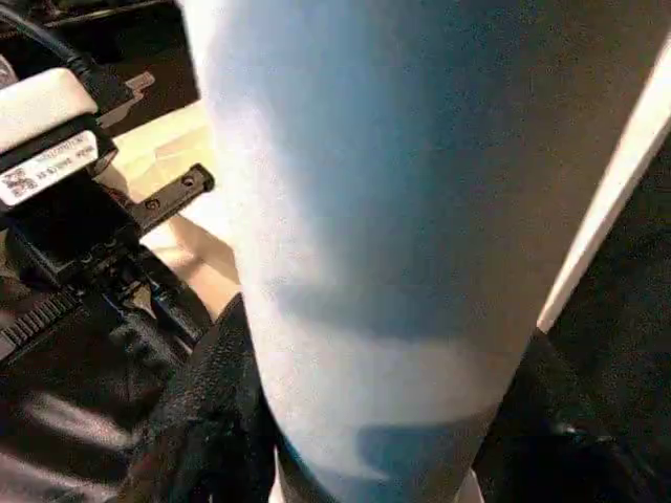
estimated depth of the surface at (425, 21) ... 3 cm
